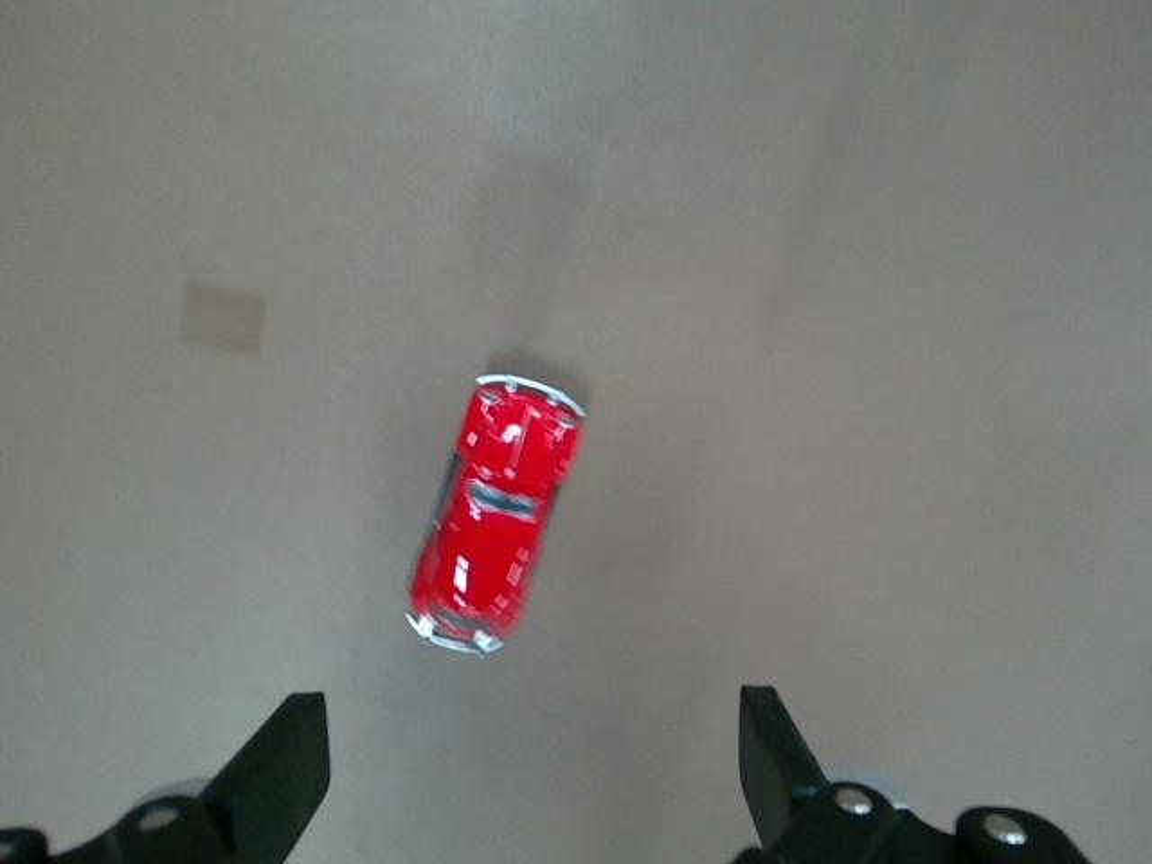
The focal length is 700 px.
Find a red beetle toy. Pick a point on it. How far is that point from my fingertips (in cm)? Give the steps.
Where the fingertips would meet: at (537, 703), depth ≈ 16.4 cm
Red beetle toy: at (517, 440), depth ≈ 26.3 cm
Forward = object depth - fingertip depth = 26.3 - 16.4 = 9.9 cm
Right of the fingertips ≈ -1.4 cm
Down from the fingertips ≈ -6.2 cm
Distance = √(forward² + right² + down²) = √(9.9² + (-1.4)² + (-6.2)²) = 11.8 cm
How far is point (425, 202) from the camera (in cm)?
26.0
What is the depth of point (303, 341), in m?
0.267
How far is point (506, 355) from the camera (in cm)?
27.7
